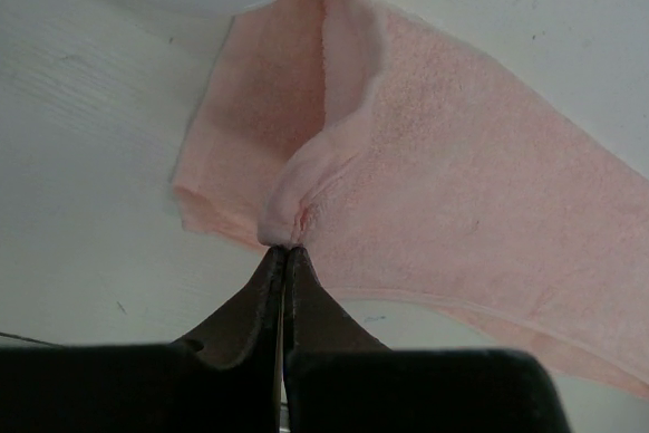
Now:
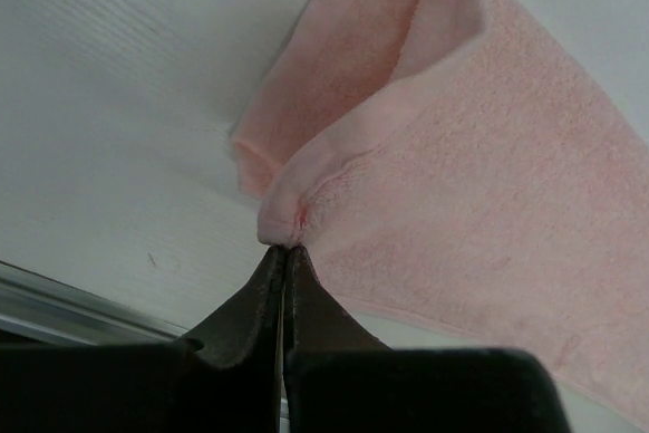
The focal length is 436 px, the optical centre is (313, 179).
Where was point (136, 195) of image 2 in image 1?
[97, 248]
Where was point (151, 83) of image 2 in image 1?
[97, 150]
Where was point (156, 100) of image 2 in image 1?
[104, 164]
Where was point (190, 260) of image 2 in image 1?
[153, 300]
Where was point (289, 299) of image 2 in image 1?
on the gripper
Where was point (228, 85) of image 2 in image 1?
[164, 143]
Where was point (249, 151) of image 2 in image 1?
[191, 196]
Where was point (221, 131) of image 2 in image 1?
[164, 182]
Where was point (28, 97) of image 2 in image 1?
out of view
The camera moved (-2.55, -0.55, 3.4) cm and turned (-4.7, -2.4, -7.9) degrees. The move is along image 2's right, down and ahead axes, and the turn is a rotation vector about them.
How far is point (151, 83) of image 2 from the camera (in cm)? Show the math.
In image 1: (97, 150)
Lens distortion: small
Without the rotation = (97, 150) rotated by (4.7, 2.4, 7.9) degrees = (125, 87)
Disparity in x = 125 - 151 = -26 px
Pixels from centre = 125 - 313 = -188 px
Depth = (focal length * move right - pixels from centre * move ahead) / disparity = (436 * (-2.55) - (-188) * 3.4) / (-26) = (-1111.8 - (-639.2)) / (-26) = -472.6 / (-26) = 18.2 cm
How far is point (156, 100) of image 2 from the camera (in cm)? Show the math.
In image 1: (104, 164)
Lens distortion: small
Without the rotation = (104, 164) rotated by (4.7, 2.4, 7.9) degrees = (131, 102)
Disparity in x = 131 - 156 = -25 px
Pixels from centre = 131 - 313 = -182 px
Depth = (focal length * move right - pixels from centre * move ahead) / disparity = (436 * (-2.55) - (-182) * 3.4) / (-25) = (-1111.8 - (-618.8)) / (-25) = -493 / (-25) = 19.7 cm
